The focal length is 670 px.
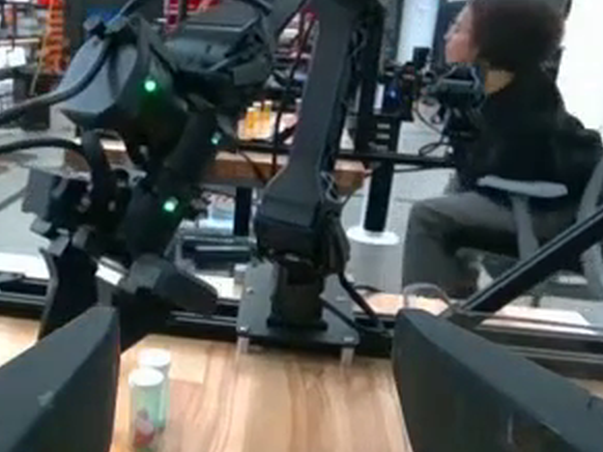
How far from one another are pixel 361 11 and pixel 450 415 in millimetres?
550

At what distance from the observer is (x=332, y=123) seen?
604 mm

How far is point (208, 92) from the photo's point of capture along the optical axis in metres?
0.447

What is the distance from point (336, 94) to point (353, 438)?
0.297 m

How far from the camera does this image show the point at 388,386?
66.7 centimetres

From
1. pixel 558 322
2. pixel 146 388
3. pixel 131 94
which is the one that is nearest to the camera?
pixel 131 94

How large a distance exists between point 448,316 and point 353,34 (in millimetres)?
309

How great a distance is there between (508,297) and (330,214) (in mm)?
209

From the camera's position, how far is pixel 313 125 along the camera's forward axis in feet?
1.987

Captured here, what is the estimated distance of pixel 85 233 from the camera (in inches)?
17.23

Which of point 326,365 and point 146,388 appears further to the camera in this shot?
point 326,365

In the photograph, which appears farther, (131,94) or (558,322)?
(558,322)

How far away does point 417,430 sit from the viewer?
0.325ft

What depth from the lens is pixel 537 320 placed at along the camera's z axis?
816mm

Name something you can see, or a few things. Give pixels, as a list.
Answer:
- seated person (504, 119)

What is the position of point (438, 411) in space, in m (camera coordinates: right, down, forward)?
(0.018, 0.025, 0.093)

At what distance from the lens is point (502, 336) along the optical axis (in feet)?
2.503

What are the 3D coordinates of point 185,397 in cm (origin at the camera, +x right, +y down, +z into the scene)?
(-10.7, 15.6, 60.2)
